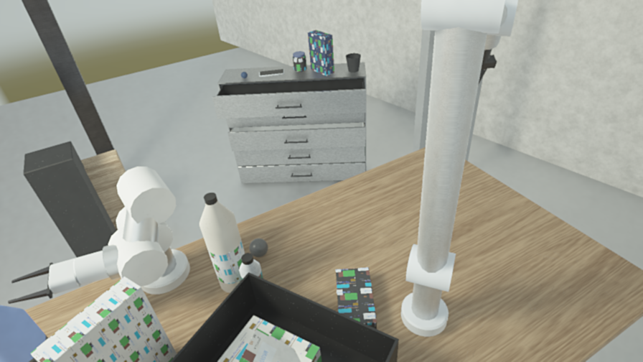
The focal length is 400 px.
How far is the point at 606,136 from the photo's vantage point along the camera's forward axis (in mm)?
2439

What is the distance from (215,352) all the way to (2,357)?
41.7 cm

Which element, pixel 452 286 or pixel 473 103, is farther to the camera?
pixel 452 286

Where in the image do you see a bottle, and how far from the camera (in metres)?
[222, 241], 0.998 metres

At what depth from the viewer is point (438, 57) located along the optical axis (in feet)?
1.780

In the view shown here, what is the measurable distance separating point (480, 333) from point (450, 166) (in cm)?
53.4

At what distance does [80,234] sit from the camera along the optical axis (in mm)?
2187

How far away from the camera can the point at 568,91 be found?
248.1cm

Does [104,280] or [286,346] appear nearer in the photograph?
[286,346]

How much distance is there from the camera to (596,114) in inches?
95.38

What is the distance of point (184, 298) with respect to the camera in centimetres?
111.4

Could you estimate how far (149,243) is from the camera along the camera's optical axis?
994mm

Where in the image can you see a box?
(356, 295)

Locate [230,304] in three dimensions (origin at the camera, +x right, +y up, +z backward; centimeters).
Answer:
(-21.9, -29.7, -97.4)

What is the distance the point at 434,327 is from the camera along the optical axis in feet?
3.131

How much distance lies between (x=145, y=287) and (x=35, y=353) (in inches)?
16.41

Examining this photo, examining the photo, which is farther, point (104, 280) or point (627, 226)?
point (627, 226)

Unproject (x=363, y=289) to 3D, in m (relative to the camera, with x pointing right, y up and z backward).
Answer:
(0.109, -0.281, -1.050)

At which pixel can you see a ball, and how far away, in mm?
(258,248), 1180 mm

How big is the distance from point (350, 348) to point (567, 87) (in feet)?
7.564
